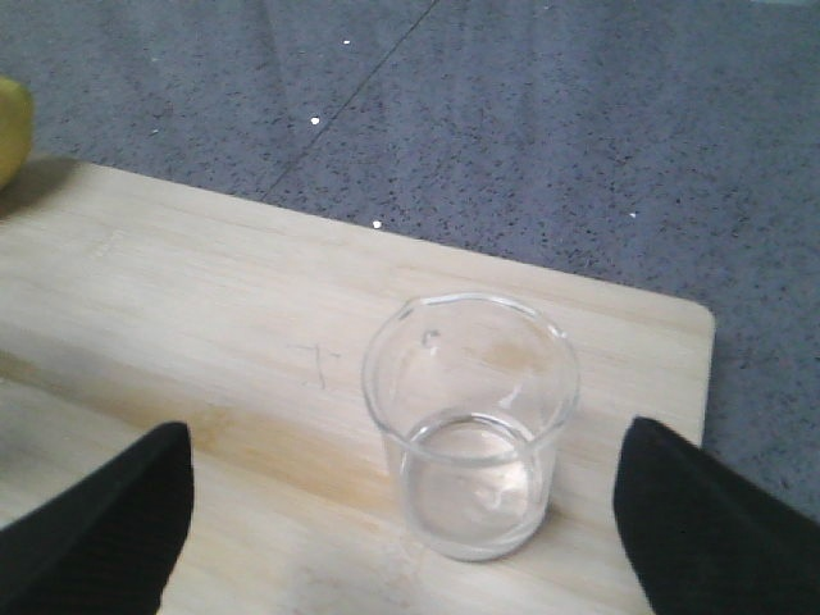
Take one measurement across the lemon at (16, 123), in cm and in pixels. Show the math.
Real size ~ 3.9 cm
Opposite edges: (16, 82), (16, 172)
Size in pixels = 172 - 82 = 90 px
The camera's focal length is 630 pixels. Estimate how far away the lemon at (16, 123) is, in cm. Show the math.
Depth = focal length * real size / size in pixels = 630 * 3.9 / 90 = 27.3 cm
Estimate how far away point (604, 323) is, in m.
0.226
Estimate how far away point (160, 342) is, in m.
0.231
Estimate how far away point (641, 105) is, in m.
0.359
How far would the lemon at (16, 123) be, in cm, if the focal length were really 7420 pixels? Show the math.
Depth = focal length * real size / size in pixels = 7420 * 3.9 / 90 = 321.5 cm
